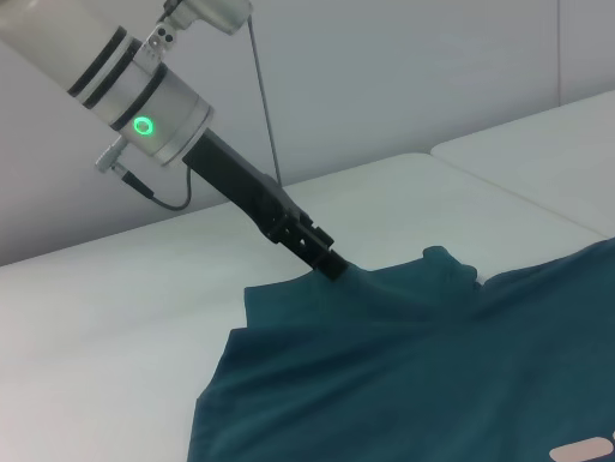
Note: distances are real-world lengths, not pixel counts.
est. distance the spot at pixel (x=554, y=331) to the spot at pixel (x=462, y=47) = 50.4 cm
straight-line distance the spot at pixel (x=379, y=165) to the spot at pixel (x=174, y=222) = 24.5 cm
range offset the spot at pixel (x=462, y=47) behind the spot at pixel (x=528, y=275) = 33.7 cm
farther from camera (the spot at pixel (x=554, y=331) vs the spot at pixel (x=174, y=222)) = the spot at pixel (x=174, y=222)
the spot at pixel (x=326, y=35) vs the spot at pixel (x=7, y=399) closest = the spot at pixel (x=7, y=399)
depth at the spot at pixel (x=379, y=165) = 84.9 cm
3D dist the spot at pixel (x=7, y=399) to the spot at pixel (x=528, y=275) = 39.1 cm
